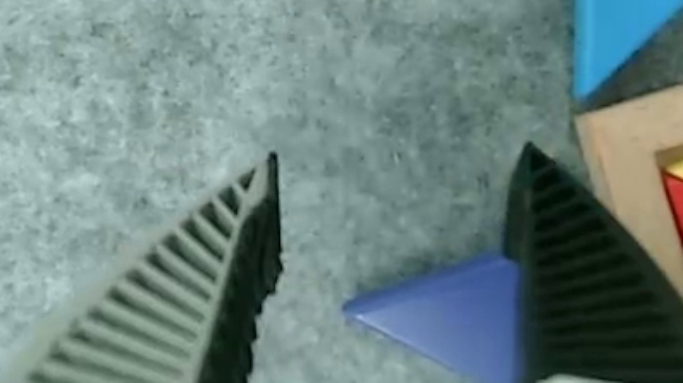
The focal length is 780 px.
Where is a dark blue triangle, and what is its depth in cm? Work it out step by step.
Location: (441, 318)
Edge pixels: (425, 354), (472, 260)
Size in pixels = sqrt((472 - 425)^2 + (354 - 260)^2) = 105 px
True size: about 2.0 cm
Depth = focal length * true size / size in pixels = 780 * 2.0 / 105 = 14.9 cm
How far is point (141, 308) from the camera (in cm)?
9.5
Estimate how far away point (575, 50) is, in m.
0.149
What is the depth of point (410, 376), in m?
0.155
